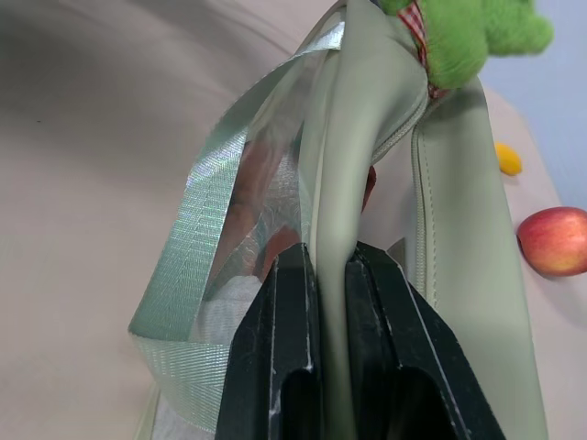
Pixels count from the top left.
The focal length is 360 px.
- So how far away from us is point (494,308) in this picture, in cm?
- 9.9 centimetres
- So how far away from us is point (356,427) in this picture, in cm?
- 6.5 centimetres
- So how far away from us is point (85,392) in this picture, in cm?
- 16.7 centimetres
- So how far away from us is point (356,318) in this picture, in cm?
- 6.6 centimetres
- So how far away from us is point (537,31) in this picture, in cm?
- 13.4 centimetres
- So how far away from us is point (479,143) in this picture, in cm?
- 12.8 centimetres
